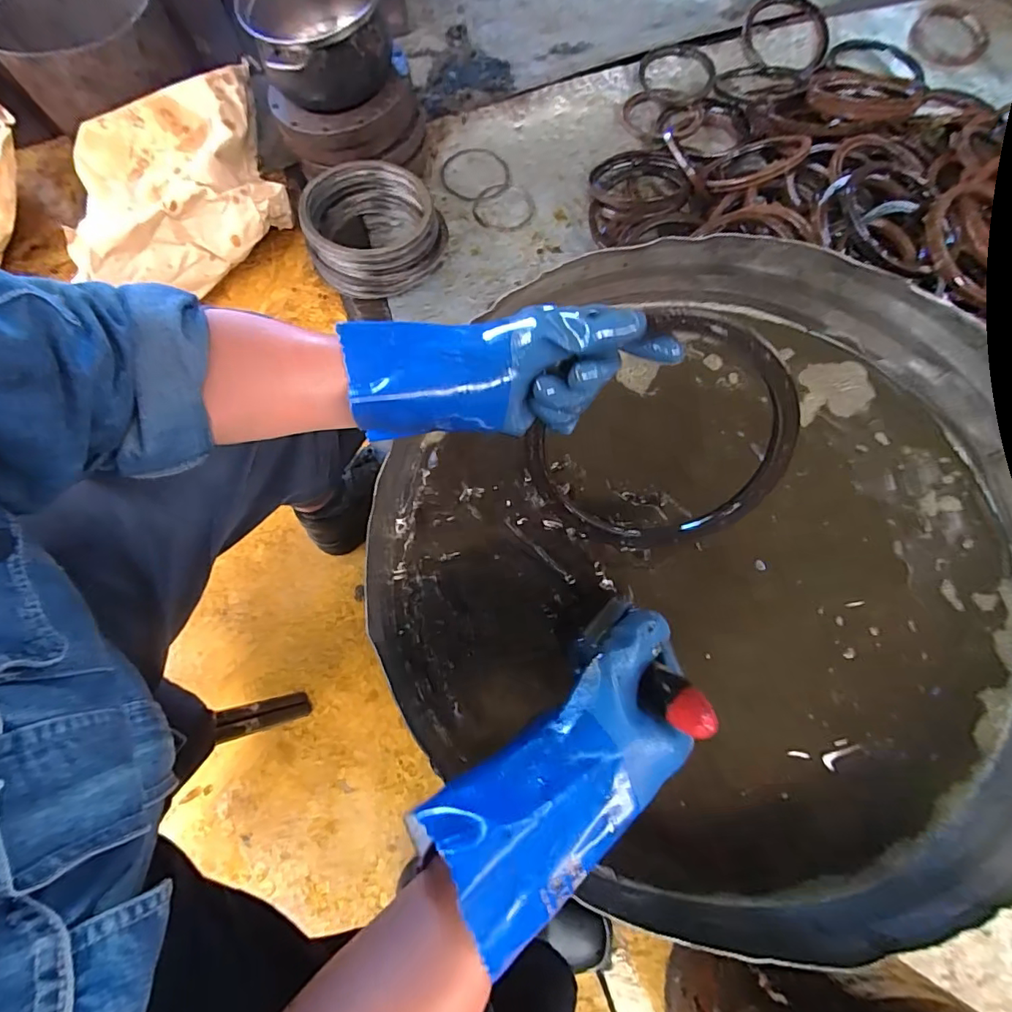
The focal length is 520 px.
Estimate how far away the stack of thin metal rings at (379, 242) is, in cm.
89.5
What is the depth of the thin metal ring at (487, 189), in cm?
101.6
